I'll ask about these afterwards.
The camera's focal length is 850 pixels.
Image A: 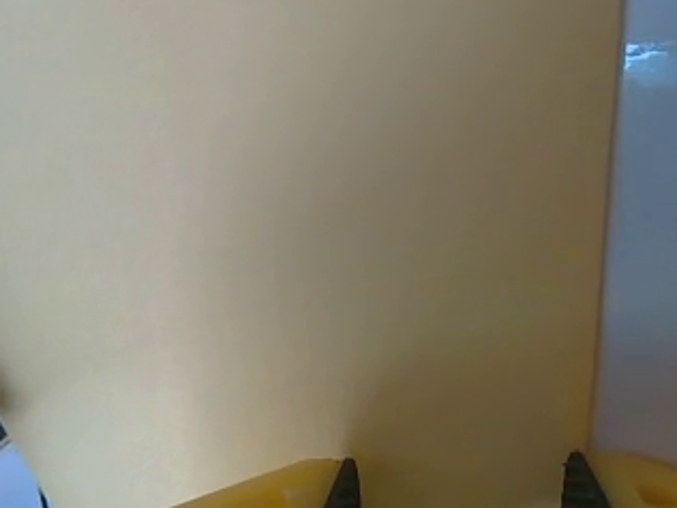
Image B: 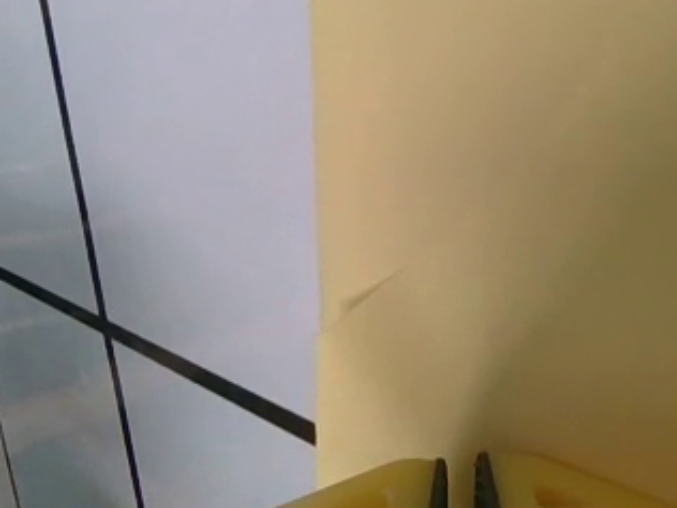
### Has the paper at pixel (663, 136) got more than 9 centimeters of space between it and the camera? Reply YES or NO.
NO

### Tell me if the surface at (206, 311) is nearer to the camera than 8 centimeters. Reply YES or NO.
NO

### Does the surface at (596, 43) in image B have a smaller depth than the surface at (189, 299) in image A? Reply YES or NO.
YES

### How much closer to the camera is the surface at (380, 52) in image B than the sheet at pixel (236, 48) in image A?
3.5 centimeters

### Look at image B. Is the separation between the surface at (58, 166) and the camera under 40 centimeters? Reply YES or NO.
YES

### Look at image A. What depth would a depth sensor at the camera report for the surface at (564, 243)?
9.0 centimeters

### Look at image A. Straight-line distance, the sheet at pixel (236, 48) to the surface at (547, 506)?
7.6 centimeters

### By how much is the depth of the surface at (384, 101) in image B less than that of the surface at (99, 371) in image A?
8.4 centimeters

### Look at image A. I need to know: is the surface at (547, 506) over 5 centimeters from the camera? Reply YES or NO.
YES

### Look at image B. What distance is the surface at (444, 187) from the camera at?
8.9 centimeters

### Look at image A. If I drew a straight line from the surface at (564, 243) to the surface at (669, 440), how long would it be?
2.3 centimeters

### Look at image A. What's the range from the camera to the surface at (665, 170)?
7.6 centimeters

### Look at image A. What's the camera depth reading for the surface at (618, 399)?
8.8 centimeters

